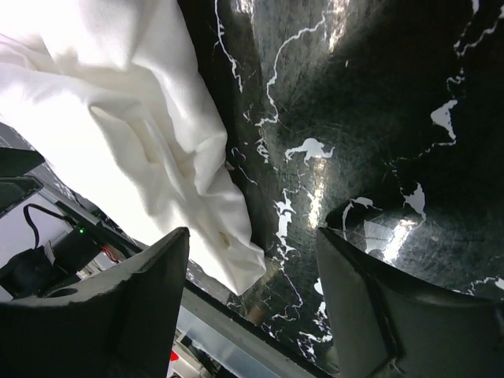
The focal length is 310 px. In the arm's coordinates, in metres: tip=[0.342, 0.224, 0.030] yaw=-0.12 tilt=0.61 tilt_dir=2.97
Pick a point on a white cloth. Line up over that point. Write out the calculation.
White cloth: pixel (104, 90)
Spot straight below the gripper: (275, 203)
Gap right in the picture ≈ -0.050 m
Gap up in the picture ≈ 0.067 m
Picture right, in the arm's axes = (cos(yaw), sin(yaw)) = (cos(-0.12), sin(-0.12)) = (0.993, -0.120)
Picture up, in the arm's axes = (-sin(yaw), cos(yaw)) = (0.120, 0.993)
Move = gap right × picture right + gap up × picture up = -0.050 × (0.993, -0.120) + 0.067 × (0.120, 0.993) = (-0.042, 0.073) m
Target = tip + move = (0.342, 0.224) + (-0.042, 0.073) = (0.300, 0.297) m
Distance to move = √((-0.042)² + 0.073²) = 0.084 m
Already lined up (within 0.02 m)? 0.084 ≥ 0.02, so no
